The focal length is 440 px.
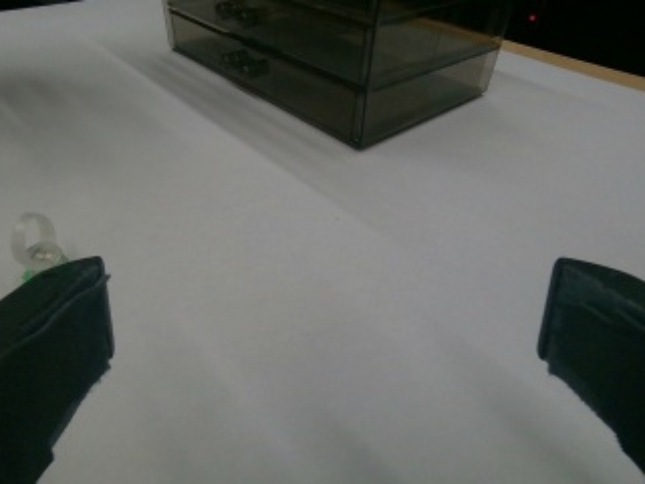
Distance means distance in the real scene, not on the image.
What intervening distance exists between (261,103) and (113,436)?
0.239 metres

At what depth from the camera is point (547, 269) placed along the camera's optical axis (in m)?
0.196

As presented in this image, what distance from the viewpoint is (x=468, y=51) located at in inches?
11.30

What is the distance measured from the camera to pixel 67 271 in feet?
0.236

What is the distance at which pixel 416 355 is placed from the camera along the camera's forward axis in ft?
0.511

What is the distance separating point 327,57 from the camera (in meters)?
0.247

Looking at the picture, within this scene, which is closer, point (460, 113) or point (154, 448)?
point (154, 448)

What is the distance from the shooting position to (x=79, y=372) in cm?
6.8

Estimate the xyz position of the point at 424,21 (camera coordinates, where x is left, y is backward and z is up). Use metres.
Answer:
(-0.055, -0.242, 0.120)

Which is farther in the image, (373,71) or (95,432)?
(373,71)

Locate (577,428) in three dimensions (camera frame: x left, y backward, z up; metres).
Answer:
(-0.078, -0.140, -0.057)

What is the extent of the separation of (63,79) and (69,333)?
33.7 cm

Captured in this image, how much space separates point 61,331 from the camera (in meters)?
0.064

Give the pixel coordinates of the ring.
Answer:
(37,243)

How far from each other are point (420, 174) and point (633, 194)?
111 mm

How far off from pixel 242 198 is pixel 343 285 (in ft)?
0.245

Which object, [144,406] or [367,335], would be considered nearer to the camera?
[144,406]

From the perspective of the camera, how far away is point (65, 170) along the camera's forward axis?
229 millimetres

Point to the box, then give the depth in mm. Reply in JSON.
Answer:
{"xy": [343, 61], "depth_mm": 240}
